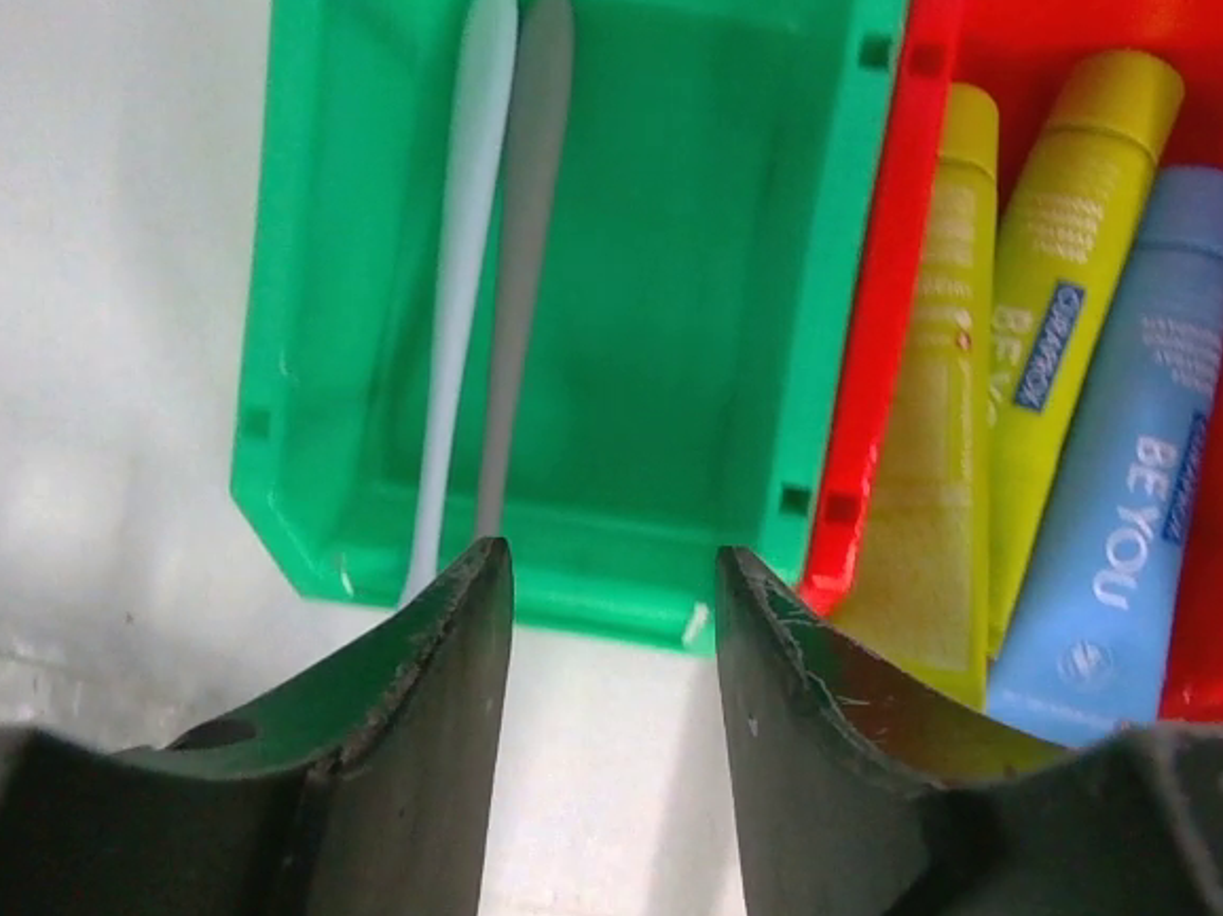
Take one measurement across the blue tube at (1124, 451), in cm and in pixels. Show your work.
Real span ~ 3.1 cm
Endpoints: (1070, 434), (1199, 476)
Apparent span = sqrt((1199 - 1070)**2 + (476 - 434)**2) = 136 px
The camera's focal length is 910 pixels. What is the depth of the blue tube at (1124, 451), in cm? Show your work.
Depth = focal length * real span / apparent span = 910 * 3.1 / 136 = 20.7 cm
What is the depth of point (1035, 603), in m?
0.223
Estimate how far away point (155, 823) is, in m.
0.043
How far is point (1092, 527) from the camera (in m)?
0.220
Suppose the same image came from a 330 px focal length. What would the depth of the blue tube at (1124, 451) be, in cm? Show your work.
Depth = focal length * real span / apparent span = 330 * 3.1 / 136 = 7.5 cm
